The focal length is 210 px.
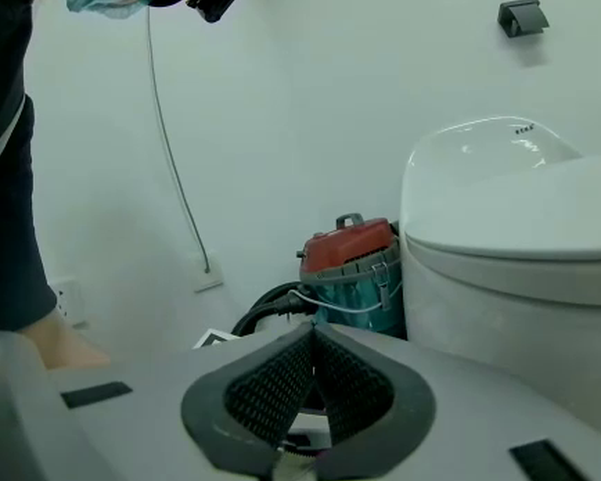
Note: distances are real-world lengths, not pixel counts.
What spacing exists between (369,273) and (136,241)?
22.36 inches

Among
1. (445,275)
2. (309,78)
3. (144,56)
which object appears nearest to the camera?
(445,275)

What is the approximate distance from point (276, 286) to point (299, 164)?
572 millimetres

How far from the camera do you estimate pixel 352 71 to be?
747 millimetres

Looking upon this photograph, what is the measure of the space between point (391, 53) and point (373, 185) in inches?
23.36

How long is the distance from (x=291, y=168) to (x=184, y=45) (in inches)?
25.84

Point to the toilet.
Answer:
(587, 266)

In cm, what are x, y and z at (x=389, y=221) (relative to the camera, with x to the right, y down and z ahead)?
(37.4, -7.7, 82.8)

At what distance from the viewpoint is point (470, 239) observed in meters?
0.09

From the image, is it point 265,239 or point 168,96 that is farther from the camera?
point 265,239

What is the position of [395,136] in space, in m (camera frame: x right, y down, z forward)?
(0.382, -0.415, 0.731)

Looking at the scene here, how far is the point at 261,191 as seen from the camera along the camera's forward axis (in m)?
0.76

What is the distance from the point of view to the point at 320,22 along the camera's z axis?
749 mm

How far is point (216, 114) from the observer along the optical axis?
2.045 feet

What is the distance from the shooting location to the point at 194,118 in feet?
1.84

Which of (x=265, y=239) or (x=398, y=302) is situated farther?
(x=265, y=239)

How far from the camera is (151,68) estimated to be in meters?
0.44

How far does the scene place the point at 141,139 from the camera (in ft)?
1.46
